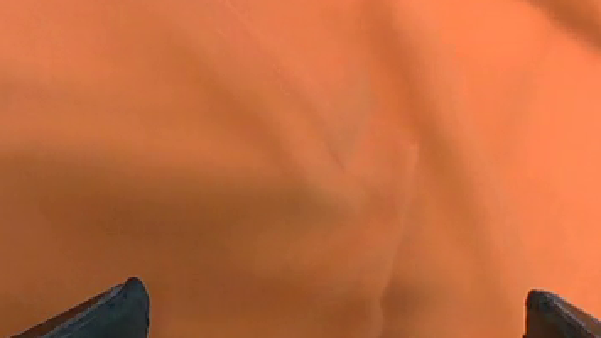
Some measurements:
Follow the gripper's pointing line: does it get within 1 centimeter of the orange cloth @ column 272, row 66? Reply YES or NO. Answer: NO
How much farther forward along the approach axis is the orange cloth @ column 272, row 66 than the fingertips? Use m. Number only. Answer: 0.071
